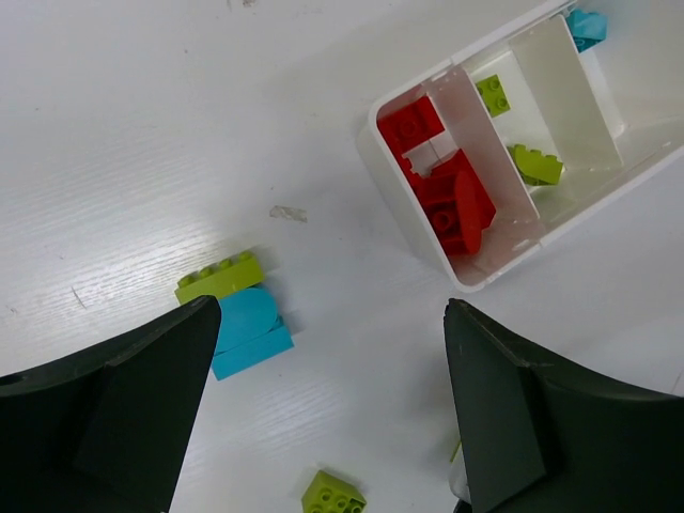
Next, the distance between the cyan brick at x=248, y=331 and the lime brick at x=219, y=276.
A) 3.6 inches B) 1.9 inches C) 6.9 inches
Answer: B
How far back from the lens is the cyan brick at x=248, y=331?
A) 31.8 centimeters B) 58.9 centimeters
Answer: A
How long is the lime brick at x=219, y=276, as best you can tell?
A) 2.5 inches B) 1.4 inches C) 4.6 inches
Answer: A
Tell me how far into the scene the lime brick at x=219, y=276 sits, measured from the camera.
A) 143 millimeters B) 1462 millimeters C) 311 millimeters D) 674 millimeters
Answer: C
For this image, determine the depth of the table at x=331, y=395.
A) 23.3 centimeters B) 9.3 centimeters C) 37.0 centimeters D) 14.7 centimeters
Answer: C
